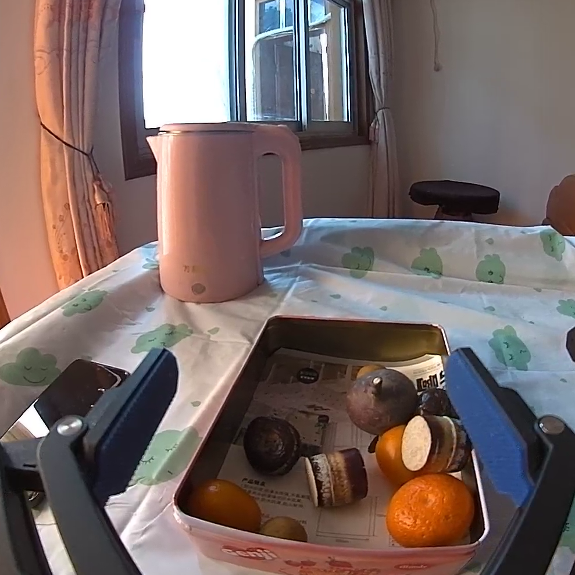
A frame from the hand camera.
From the camera's view, the phone is not on which side of the pink kettle: right or left? -> Right.
If I poke the left side of the pink kettle, as seen in the image, does it move closer to the phone? -> No.
Is it correct to say that the pink kettle sits farther from the camera than the phone? -> Yes.
If you scatter-plot the objects' pixel coordinates on matplotlib's default y-up axes without inverting them, which of the pink kettle or the phone is plotted higher? -> The phone.
If you cropped rows off the top of the photo one at a time, which of the pink kettle or the phone would disappear first? -> The pink kettle.
